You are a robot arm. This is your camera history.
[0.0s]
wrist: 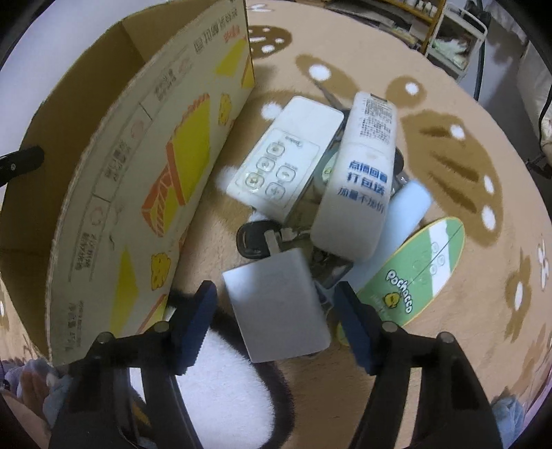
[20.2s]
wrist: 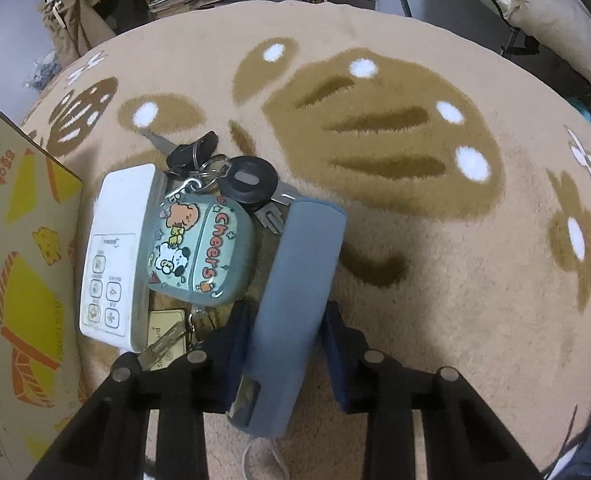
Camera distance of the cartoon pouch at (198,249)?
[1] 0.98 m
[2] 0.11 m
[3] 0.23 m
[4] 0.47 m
2
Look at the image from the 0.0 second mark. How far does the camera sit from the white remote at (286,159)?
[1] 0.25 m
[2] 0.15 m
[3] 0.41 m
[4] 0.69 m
2
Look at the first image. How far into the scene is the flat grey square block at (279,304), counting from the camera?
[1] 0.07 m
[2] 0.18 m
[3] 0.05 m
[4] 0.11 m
4
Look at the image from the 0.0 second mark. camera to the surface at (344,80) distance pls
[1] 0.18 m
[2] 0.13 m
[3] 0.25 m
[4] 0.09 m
1
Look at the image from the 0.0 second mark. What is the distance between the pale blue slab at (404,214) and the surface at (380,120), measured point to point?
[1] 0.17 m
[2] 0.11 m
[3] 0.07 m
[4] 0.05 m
3
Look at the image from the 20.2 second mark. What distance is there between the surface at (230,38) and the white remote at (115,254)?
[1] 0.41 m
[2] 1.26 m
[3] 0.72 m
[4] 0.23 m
4
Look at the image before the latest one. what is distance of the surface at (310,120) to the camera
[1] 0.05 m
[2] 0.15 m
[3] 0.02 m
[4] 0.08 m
2
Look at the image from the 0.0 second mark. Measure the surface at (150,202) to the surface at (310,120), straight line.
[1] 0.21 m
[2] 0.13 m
2
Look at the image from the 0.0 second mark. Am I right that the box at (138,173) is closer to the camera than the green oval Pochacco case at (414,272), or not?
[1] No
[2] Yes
2
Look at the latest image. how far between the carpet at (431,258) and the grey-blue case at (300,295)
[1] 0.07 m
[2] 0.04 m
1
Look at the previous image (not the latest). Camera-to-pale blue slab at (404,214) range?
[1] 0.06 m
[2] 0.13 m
2
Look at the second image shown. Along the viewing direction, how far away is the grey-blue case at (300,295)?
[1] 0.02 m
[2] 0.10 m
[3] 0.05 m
2
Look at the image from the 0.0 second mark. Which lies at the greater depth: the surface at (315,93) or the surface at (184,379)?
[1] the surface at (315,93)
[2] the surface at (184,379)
1
